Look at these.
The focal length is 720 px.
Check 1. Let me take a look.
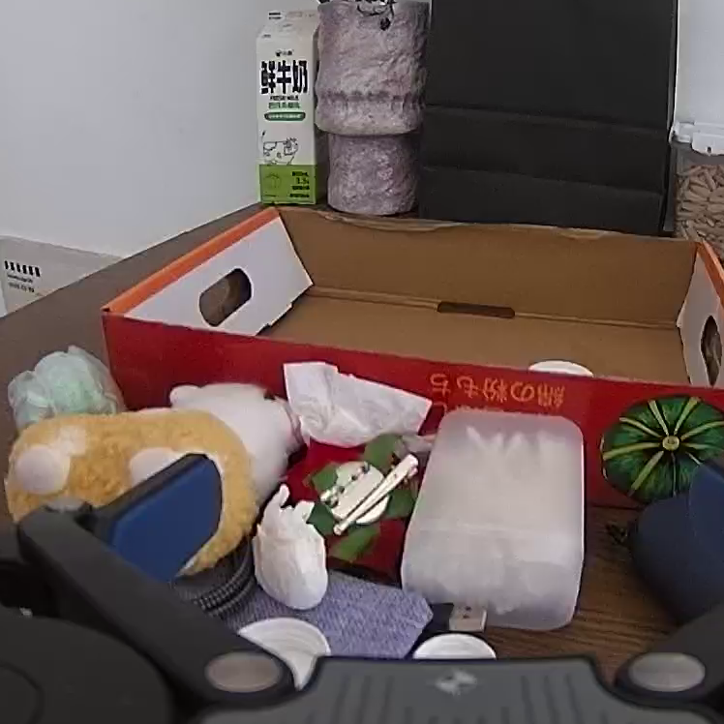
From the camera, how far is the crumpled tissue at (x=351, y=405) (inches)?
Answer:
12.1
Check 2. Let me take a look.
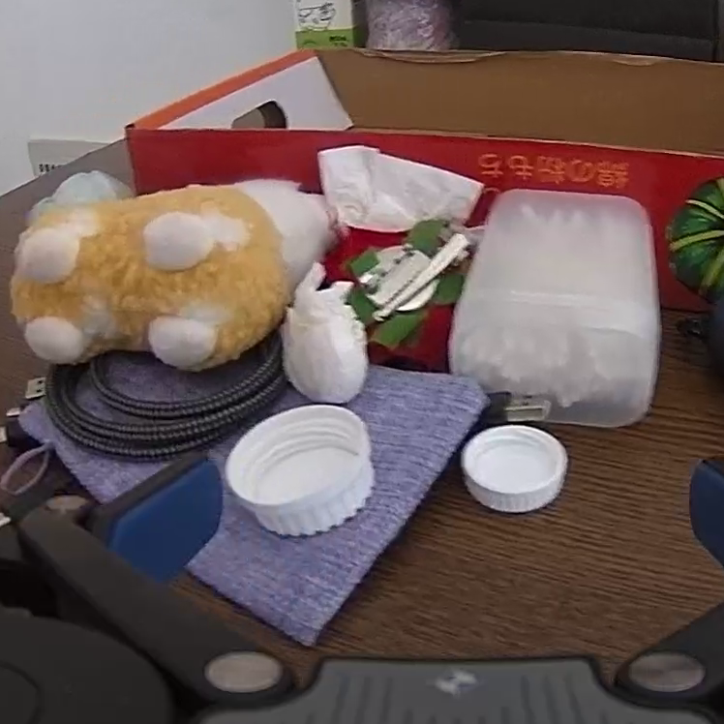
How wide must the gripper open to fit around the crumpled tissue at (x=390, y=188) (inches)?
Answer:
1.2
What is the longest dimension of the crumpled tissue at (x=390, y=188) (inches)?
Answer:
2.5
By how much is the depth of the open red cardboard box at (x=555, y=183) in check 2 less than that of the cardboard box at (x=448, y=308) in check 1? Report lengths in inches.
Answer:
10.5
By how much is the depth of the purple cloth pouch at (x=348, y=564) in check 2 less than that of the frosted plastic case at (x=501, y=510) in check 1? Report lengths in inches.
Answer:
3.2
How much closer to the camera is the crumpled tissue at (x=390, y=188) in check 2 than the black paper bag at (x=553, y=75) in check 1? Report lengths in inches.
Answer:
15.7
